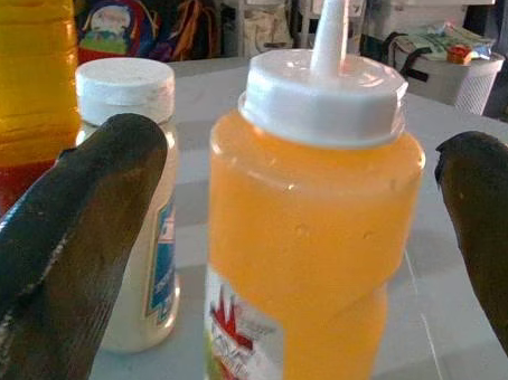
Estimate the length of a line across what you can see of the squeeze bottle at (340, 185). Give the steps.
Actual size ≈ 5.4 cm
Edge pixels: (210, 181), (417, 188)
Apparent size = √((417 − 210)² + (188 − 181)²) = 207 px
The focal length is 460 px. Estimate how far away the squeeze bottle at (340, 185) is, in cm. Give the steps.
Distance from the camera = focal length × actual size ÷ apparent size = 460 × 5.4 ÷ 207 = 12.0 cm
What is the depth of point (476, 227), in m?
0.087
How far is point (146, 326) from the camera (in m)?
0.225
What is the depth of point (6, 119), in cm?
26.0
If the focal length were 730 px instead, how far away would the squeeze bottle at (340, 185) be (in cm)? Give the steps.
Distance from the camera = focal length × actual size ÷ apparent size = 730 × 5.4 ÷ 207 = 19.0 cm
